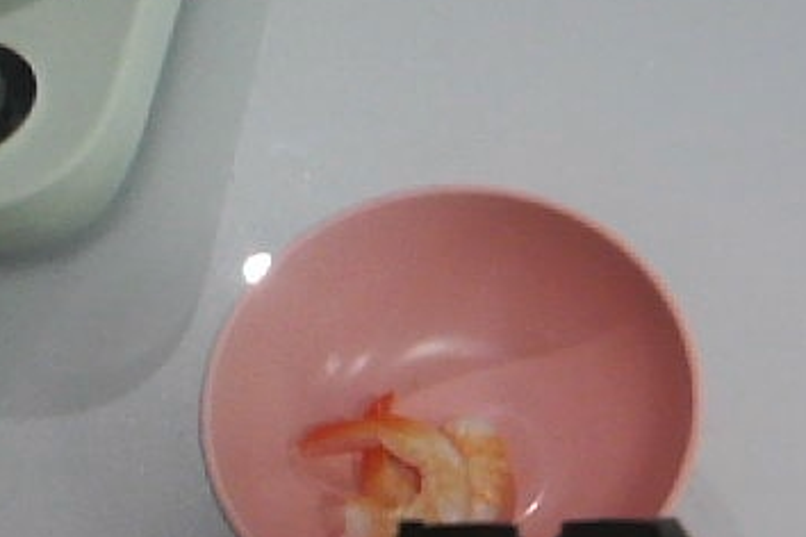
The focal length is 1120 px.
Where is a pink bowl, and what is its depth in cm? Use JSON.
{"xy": [488, 306], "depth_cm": 36.1}
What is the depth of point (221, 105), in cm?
43.0
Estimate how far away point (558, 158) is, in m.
0.420
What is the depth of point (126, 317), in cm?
38.4
